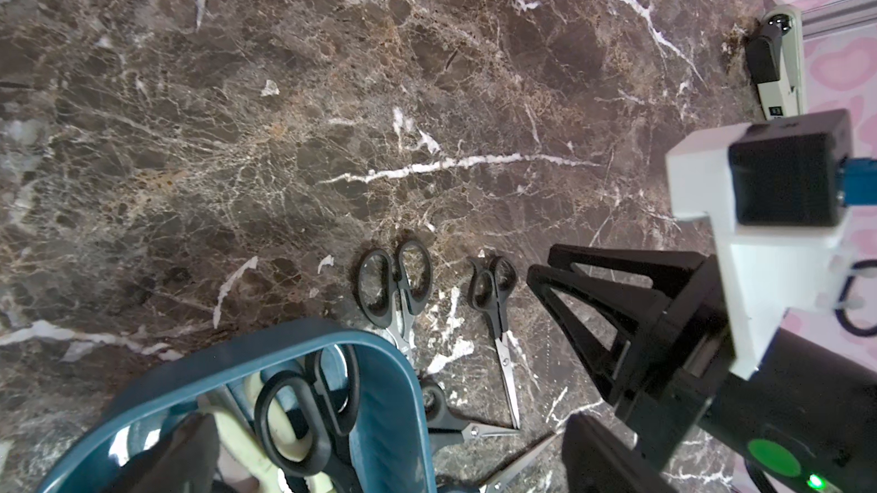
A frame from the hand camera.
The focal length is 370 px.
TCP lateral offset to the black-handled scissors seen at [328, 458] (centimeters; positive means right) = -3.5
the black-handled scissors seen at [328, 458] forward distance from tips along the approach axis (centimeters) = 7.4
